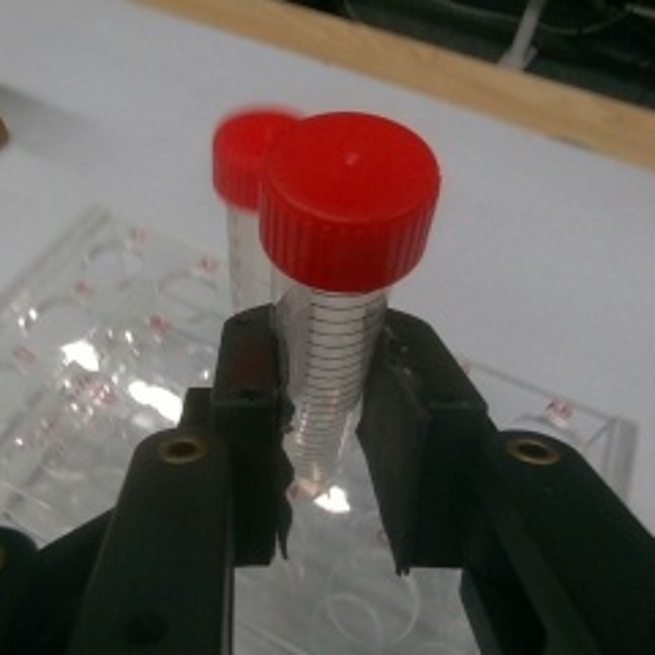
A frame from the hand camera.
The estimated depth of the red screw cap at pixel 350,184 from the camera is 5.5 centimeters.
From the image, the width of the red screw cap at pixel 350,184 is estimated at 1.6 centimeters.
